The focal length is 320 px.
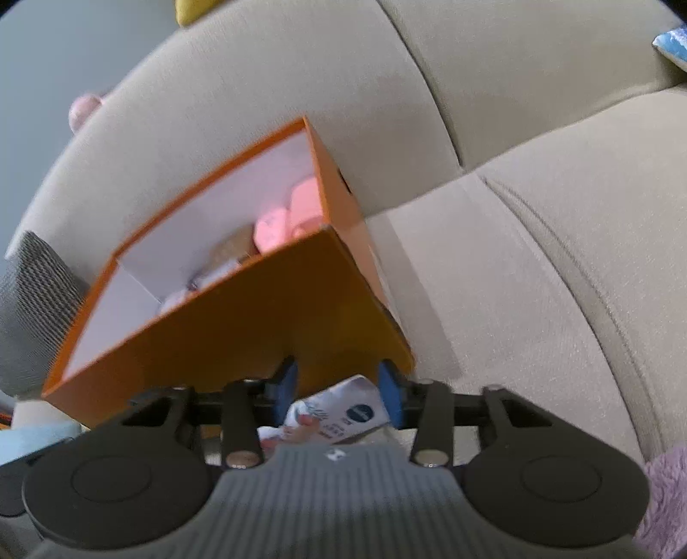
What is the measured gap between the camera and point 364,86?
0.240 m

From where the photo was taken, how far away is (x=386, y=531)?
37mm

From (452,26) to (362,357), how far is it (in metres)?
0.296

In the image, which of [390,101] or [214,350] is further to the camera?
[390,101]

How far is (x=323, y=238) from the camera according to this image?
11.9 centimetres

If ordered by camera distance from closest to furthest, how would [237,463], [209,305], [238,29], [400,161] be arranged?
[237,463] → [209,305] → [238,29] → [400,161]

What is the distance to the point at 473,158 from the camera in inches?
11.51

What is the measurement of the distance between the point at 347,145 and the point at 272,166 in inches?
2.83

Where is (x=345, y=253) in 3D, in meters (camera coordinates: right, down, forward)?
(0.000, -0.015, 0.124)

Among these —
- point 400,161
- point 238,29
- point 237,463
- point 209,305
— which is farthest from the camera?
point 400,161

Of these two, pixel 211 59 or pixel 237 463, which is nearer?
pixel 237 463

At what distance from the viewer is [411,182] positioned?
308mm

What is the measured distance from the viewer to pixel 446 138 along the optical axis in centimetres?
27.7

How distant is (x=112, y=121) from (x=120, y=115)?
12 mm

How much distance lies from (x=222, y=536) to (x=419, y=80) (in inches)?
12.52

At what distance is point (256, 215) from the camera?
0.306 meters

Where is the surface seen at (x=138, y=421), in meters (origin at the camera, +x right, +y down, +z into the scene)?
(-0.052, 0.032, 0.064)

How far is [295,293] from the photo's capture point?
0.132 m

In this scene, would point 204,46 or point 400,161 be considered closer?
point 204,46

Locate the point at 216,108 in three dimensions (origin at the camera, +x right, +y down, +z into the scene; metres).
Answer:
(-0.116, -0.165, 0.237)

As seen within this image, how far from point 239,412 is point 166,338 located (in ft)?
0.278

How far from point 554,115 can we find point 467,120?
11.2 cm

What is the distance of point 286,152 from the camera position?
26.5cm
